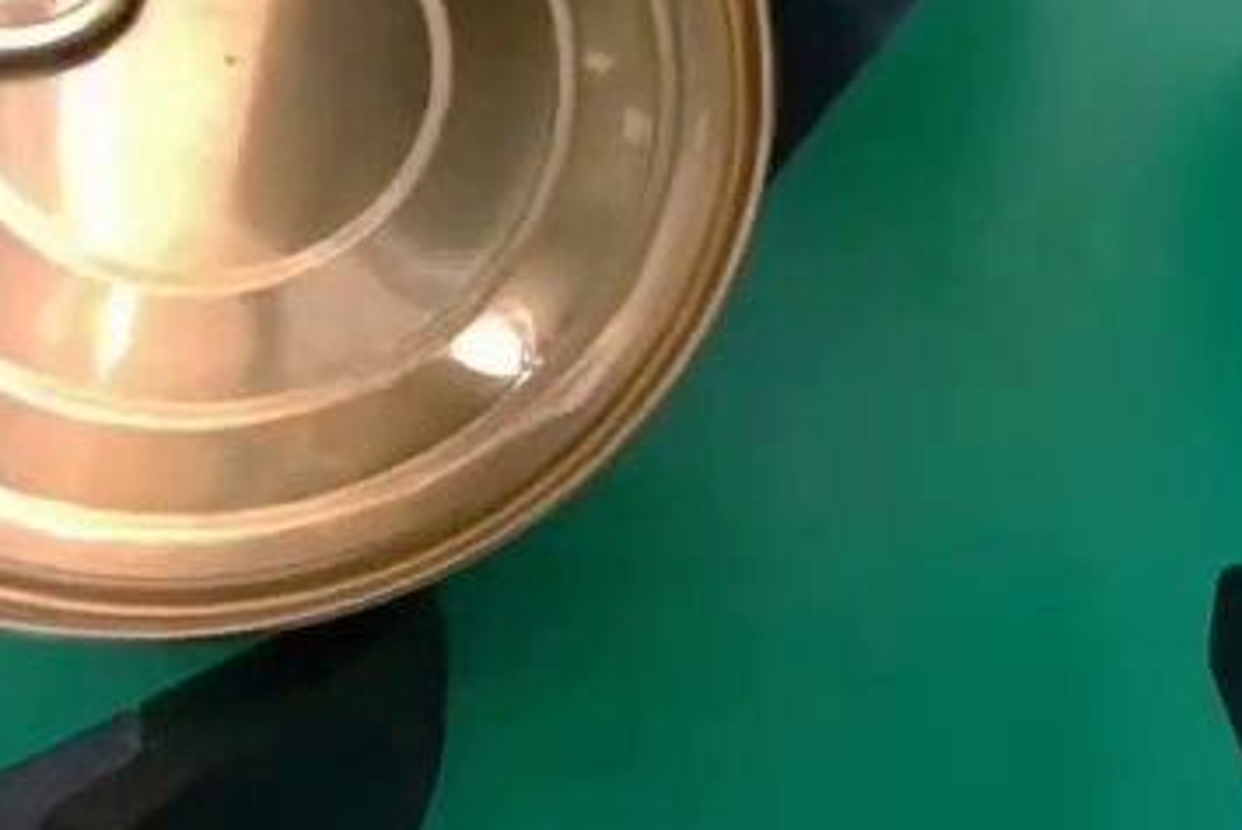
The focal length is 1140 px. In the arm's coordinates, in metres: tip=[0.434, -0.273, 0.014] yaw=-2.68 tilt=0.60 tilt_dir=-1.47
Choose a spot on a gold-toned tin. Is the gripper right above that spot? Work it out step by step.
Gold-toned tin: at (134, 337)
Spot straight below the gripper: (822, 613)
Gap right in the image ≈ -0.060 m
Gap up in the image ≈ 0.019 m
Image right, in the arm's axes = (cos(yaw), sin(yaw)) = (cos(-2.68), sin(-2.68)) = (-0.895, -0.445)
Image up, in the arm's axes = (-sin(yaw), cos(yaw)) = (0.445, -0.895)
Move = gap right × image right + gap up × image up = -0.060 × (-0.895, -0.445) + 0.019 × (0.445, -0.895) = (0.062, 0.010) m
Target = tip + move = (0.434, -0.273) + (0.062, 0.010) = (0.496, -0.263) m
Length of the move = √(0.062² + 0.010²) = 0.063 m
Lined up (within 0.02 m)? 0.063 ≥ 0.02, so no
